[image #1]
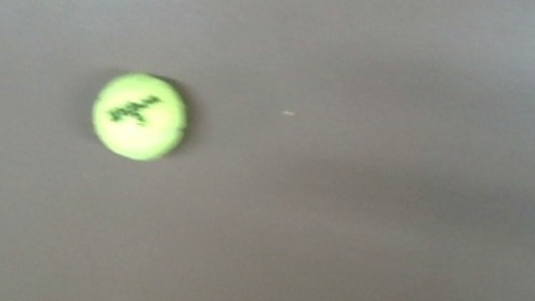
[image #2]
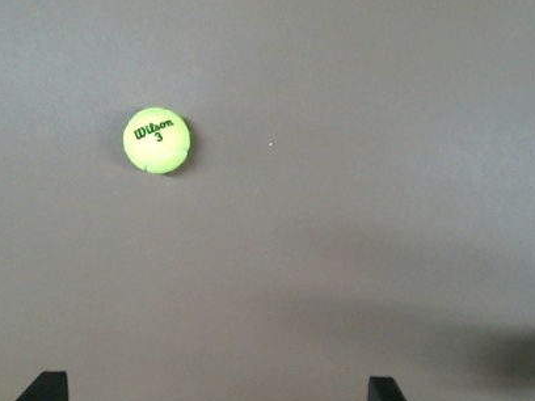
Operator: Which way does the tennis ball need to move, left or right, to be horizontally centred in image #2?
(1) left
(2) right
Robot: (2) right
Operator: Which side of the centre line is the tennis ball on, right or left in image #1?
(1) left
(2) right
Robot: (1) left
